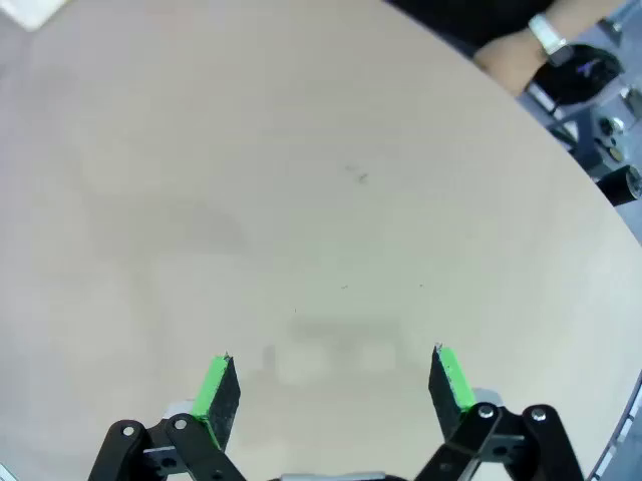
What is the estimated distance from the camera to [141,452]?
0.082 meters

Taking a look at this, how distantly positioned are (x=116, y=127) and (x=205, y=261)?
0.464 ft

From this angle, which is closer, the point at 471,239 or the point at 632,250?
the point at 471,239

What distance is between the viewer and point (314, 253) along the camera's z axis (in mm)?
271

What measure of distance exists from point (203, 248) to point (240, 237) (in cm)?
2.9

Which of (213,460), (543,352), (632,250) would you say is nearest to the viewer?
(213,460)

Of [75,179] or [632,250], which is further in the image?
[632,250]

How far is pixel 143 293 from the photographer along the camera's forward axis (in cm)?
24.9

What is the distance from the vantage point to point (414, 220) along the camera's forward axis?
0.941ft

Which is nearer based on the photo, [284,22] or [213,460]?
[213,460]

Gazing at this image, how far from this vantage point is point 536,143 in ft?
1.053

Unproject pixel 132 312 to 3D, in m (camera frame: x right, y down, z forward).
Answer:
(-0.141, 0.048, 0.245)

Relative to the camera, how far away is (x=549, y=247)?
11.95 inches

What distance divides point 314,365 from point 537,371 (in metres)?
0.205

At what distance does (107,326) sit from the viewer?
0.240 meters

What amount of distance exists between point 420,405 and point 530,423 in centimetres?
19.5

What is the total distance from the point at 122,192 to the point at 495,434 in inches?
11.21

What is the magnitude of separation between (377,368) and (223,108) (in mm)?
240

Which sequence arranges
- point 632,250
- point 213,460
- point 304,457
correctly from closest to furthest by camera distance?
point 213,460
point 304,457
point 632,250

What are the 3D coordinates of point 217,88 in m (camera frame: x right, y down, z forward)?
(-0.089, -0.134, 0.282)

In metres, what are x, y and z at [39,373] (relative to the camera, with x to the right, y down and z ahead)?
(-0.231, 0.103, 0.223)

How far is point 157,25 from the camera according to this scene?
0.285 meters

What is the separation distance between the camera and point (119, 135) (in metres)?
0.264
